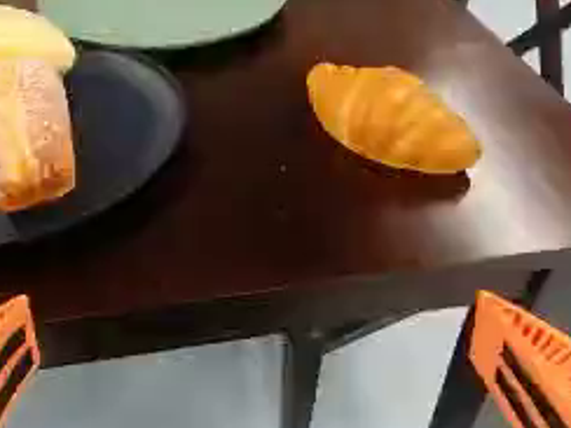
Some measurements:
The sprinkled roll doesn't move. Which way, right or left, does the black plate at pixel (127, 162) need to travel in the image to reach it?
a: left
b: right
a
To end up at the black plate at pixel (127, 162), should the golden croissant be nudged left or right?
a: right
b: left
b
